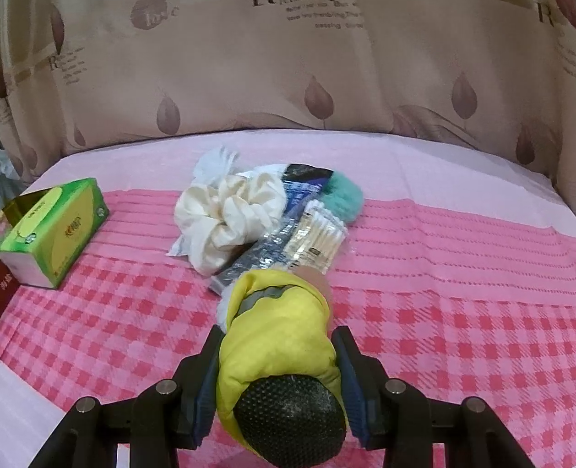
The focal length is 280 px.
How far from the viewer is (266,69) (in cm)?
41.8

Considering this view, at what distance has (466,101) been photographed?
38.4cm

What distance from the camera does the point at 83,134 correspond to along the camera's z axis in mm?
540

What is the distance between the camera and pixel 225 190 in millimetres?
231

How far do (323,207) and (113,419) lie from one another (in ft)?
0.734

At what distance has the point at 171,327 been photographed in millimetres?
194

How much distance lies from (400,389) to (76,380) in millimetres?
225

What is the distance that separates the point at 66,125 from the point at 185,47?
423 mm

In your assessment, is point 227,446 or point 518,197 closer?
point 227,446

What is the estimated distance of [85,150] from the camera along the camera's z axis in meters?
0.571

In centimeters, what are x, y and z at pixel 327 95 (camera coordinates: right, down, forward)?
(6.5, -23.2, 42.8)

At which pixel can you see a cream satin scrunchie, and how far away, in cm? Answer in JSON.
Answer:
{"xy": [231, 215], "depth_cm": 22.4}

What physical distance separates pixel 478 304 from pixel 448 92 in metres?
0.377

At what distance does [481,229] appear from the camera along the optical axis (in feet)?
0.872

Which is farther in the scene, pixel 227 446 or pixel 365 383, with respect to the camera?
pixel 227 446

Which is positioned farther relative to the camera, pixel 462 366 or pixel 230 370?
pixel 462 366

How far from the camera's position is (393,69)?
378 mm

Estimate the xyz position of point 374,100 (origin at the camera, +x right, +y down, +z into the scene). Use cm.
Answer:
(14.1, -22.0, 41.1)
